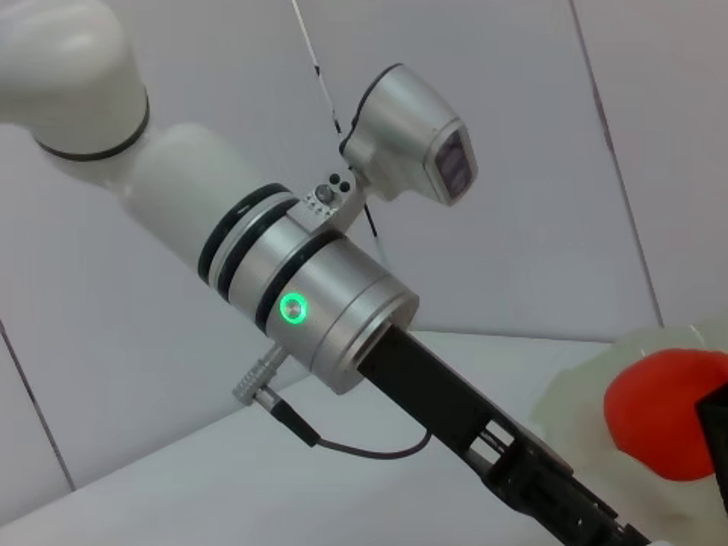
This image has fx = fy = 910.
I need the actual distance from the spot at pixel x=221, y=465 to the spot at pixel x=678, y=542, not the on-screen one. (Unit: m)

0.482 m

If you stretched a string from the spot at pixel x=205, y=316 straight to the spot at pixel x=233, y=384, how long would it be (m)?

0.082 m

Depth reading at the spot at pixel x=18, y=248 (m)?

0.909 m

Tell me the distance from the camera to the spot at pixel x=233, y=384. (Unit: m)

1.012 m

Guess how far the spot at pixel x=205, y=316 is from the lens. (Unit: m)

0.996 m

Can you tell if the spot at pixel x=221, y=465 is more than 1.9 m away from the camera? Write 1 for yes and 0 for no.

0

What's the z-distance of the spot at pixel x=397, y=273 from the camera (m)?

1.080 m

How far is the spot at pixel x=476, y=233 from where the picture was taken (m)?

0.914 m

